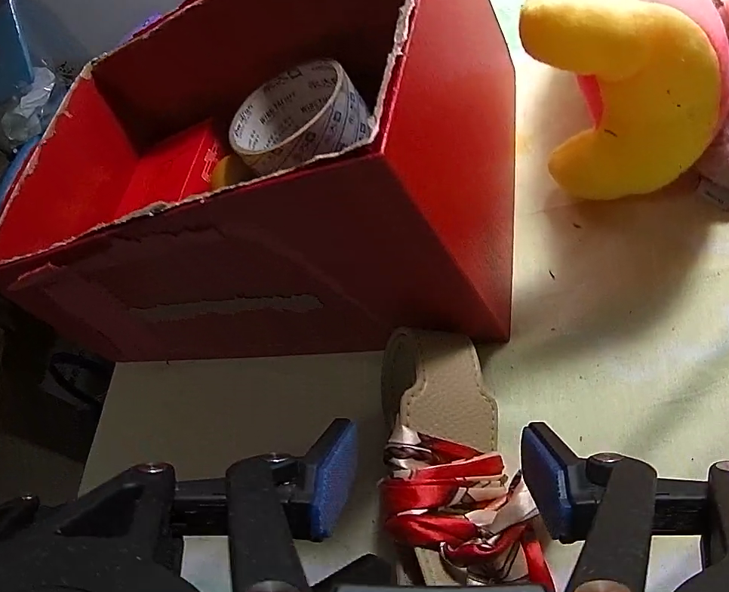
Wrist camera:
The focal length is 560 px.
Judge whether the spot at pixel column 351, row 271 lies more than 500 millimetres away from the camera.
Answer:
No
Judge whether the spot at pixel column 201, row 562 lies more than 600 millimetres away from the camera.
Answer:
No
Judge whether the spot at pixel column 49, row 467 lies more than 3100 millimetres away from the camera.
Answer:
No
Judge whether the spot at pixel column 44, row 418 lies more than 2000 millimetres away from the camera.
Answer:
No
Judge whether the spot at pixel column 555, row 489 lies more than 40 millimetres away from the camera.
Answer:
Yes
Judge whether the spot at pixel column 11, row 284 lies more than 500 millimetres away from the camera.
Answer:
No
